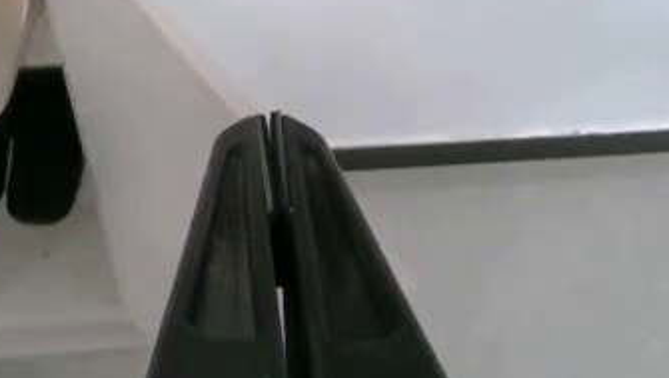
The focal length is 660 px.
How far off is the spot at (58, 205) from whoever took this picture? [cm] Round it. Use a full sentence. The camera is separated from the spot at (58, 205) by 67 centimeters.
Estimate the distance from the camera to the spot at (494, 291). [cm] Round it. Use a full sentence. The distance from the camera to the spot at (494, 291) is 107 centimeters.
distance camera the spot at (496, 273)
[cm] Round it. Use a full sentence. Seen from the camera, the spot at (496, 273) lies at a depth of 108 centimeters.
